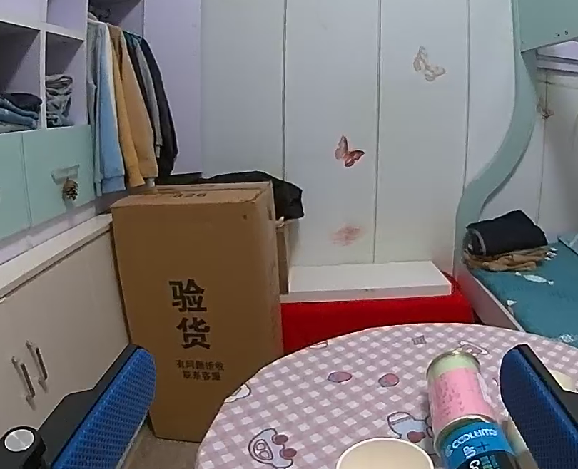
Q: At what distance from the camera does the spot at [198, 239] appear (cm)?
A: around 117.1 cm
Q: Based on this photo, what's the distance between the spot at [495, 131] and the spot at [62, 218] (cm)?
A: around 172.3 cm
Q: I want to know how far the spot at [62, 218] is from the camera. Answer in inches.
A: around 43.5 in
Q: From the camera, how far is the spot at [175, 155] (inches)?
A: around 67.5 in
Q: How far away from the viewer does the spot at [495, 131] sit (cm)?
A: around 175.1 cm
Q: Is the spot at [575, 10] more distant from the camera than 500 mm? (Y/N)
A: Y
